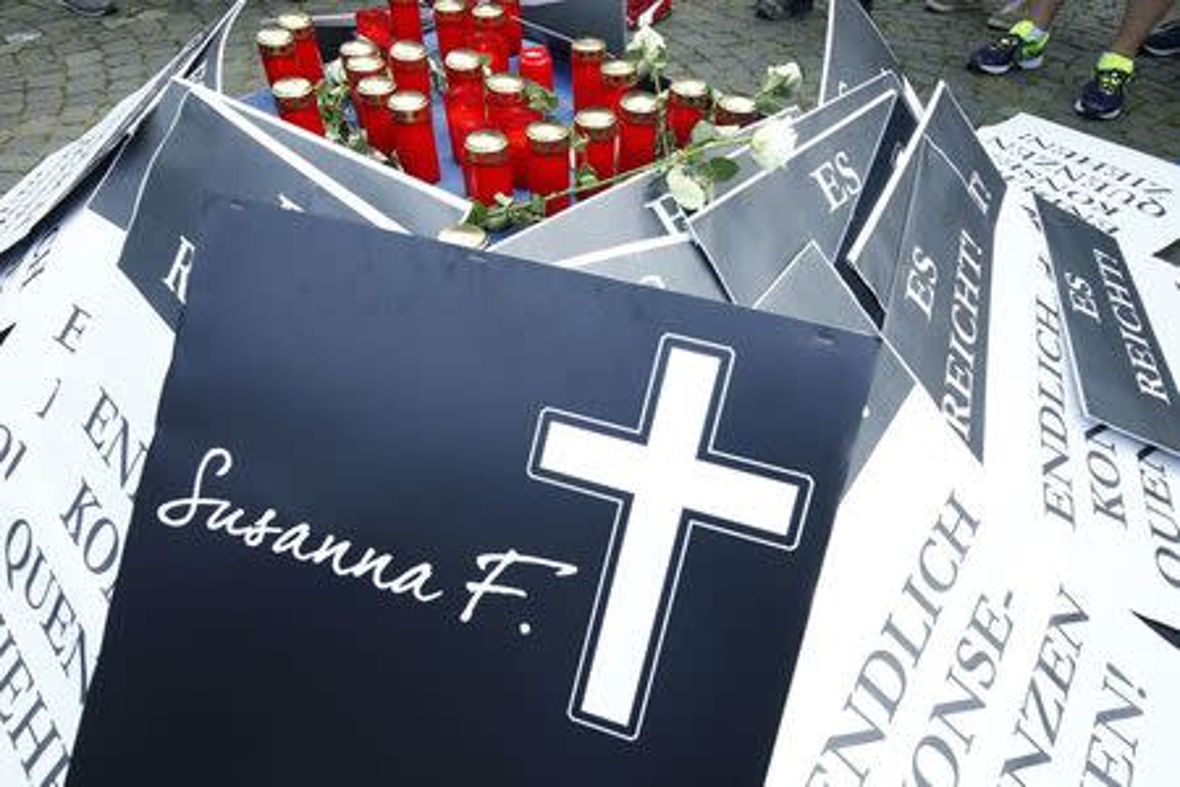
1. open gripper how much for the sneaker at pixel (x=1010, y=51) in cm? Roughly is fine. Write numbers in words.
nine centimetres
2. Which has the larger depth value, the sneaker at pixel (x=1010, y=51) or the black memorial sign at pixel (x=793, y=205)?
the sneaker
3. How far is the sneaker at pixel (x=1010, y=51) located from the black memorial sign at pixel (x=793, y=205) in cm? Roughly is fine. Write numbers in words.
two hundred nine centimetres
